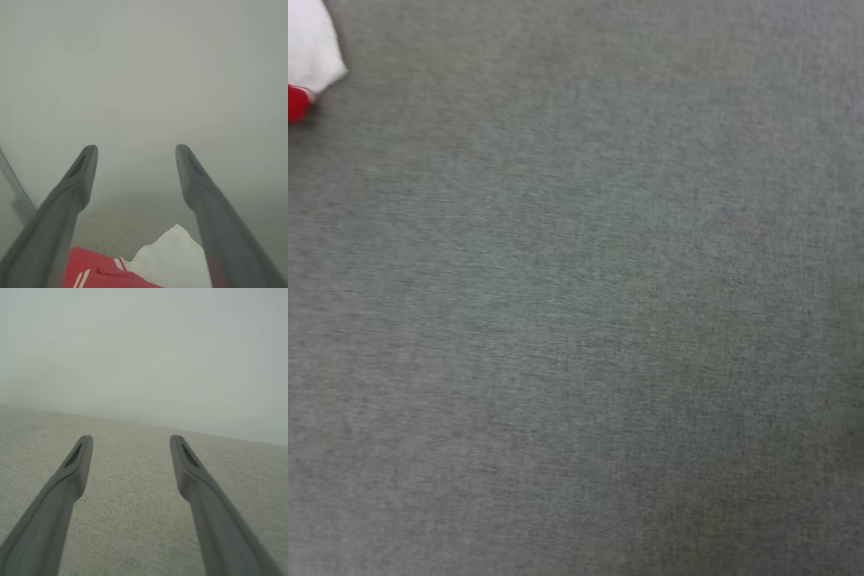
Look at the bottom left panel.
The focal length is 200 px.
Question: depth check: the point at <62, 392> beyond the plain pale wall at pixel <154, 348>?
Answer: yes

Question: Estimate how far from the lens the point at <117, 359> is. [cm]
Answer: 50.5 cm

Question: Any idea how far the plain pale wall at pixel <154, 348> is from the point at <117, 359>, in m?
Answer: 0.104 m

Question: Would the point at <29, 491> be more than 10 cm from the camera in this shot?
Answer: yes

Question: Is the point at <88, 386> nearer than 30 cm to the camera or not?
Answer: no

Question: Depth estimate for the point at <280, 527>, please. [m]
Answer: 0.183 m

